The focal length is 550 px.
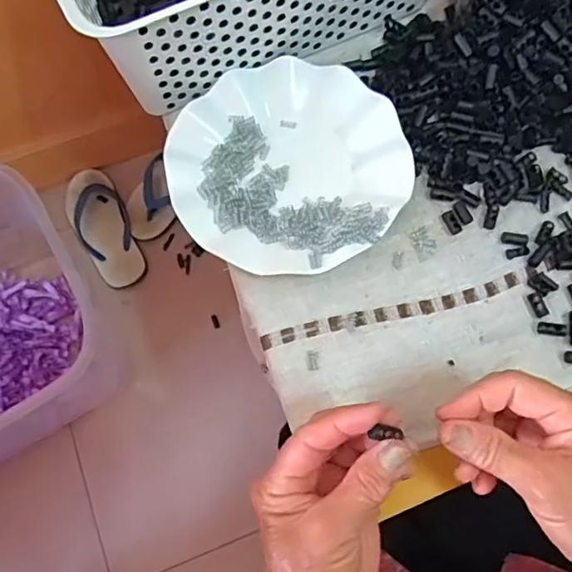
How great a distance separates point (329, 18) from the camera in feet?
1.450

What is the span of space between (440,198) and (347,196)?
2.84 inches

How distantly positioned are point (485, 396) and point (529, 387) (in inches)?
0.91

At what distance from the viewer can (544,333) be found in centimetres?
39.5

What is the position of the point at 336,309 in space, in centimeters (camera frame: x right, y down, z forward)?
(3.8, 1.8, 40.9)

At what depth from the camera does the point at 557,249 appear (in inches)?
16.02

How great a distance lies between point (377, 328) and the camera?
40.3cm

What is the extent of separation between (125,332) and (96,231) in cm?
18.6

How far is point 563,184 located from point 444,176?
0.094 metres

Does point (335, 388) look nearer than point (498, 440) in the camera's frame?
No

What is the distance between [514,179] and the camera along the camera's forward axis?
1.406 feet

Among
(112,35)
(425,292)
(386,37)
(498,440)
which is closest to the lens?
(498,440)

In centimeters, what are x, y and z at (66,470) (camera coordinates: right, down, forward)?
(-34.9, 29.4, 87.2)

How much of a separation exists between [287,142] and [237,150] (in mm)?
42

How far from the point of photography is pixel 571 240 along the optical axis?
1.323 feet

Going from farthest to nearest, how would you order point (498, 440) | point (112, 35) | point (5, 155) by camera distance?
point (5, 155) > point (112, 35) > point (498, 440)

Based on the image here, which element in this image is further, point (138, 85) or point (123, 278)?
point (123, 278)

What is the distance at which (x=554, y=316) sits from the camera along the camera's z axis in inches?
15.65

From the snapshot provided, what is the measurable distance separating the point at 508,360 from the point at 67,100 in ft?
2.586

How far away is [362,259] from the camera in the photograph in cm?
41.9

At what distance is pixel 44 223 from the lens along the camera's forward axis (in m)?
0.721

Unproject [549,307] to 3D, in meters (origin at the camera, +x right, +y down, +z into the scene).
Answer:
(0.192, 0.015, 0.401)

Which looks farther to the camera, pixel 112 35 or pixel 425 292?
pixel 425 292
